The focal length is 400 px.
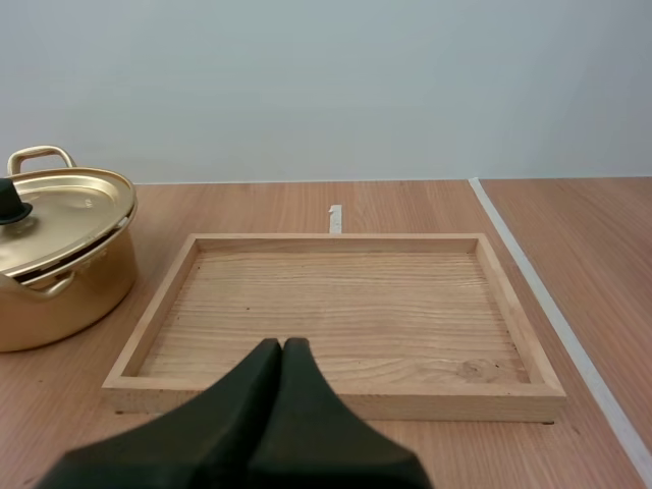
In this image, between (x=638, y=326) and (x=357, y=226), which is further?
(x=357, y=226)

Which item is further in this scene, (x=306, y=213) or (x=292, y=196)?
(x=292, y=196)

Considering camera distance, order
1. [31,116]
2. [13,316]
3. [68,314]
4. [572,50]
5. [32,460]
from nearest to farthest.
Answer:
1. [32,460]
2. [13,316]
3. [68,314]
4. [572,50]
5. [31,116]

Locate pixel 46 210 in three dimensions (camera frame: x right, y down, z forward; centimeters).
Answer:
(-21.3, -2.9, 29.5)

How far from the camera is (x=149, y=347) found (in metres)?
0.264

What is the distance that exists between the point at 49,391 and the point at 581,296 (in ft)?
1.264

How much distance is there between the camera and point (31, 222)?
280mm

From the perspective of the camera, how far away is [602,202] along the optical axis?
42.2 cm

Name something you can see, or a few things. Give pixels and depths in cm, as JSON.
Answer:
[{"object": "pot", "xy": [61, 255], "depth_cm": 24.6}]

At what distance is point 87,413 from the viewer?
0.784 feet

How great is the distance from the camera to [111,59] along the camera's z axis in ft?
1.328

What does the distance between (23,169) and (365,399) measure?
0.510m

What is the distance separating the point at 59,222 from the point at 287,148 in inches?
9.81

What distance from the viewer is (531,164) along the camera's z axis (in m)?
0.462

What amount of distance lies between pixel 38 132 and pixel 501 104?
20.73 inches

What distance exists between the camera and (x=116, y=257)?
0.956ft

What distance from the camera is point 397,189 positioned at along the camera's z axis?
45.9 centimetres

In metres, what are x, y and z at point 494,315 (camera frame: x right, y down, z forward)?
(0.119, 0.048, 0.283)
